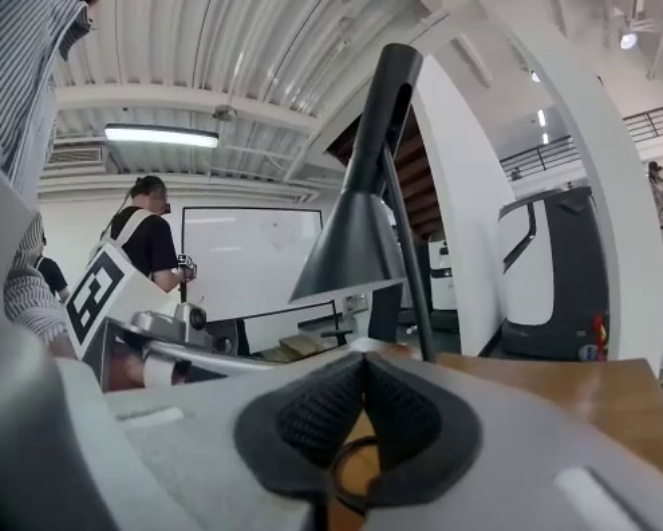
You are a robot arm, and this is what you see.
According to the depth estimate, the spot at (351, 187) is 0.2m from the camera.
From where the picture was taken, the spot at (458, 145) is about 1.3m away.
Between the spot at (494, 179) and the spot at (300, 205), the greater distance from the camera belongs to the spot at (300, 205).
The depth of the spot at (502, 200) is 2.1m.
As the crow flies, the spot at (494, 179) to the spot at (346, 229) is 3.1m.
